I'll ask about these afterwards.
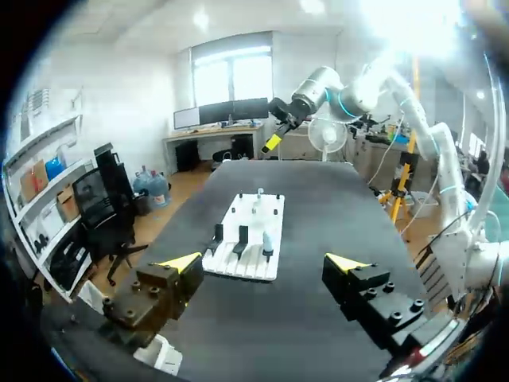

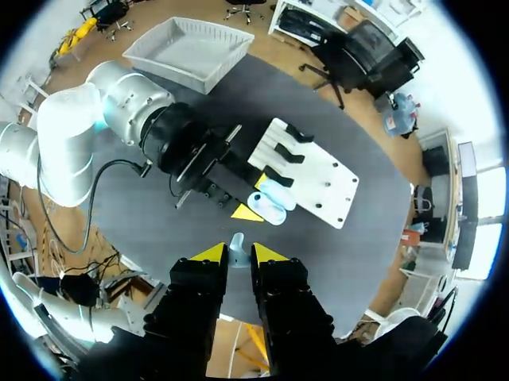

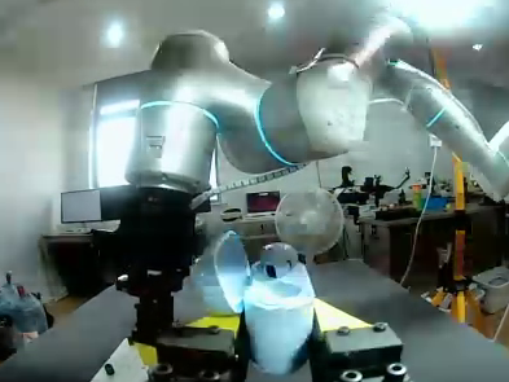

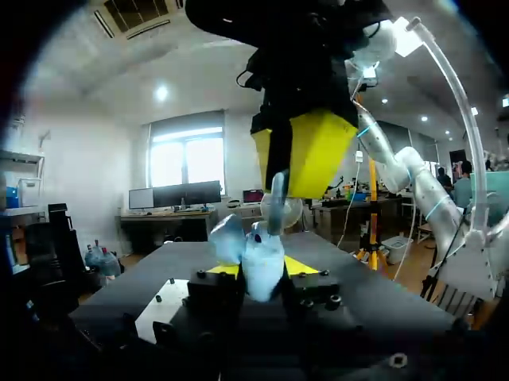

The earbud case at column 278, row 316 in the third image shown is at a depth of 0.3 ft.
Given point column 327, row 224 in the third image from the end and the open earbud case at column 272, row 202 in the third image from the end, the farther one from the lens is point column 327, row 224 in the third image from the end.
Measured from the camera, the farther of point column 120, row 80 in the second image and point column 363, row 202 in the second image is point column 363, row 202 in the second image.
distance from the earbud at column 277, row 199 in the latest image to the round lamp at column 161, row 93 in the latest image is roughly 9.3 ft
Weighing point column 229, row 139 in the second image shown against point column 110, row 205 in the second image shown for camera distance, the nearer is point column 229, row 139 in the second image shown.
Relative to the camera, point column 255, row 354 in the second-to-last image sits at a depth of 0.3 ft.
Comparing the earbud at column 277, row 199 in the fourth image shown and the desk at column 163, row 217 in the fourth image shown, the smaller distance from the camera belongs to the earbud.
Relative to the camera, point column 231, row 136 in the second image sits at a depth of 0.7 ft.
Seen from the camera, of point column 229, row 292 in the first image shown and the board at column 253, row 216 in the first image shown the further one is the board at column 253, row 216 in the first image shown.
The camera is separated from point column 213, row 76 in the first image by 8.0 ft.
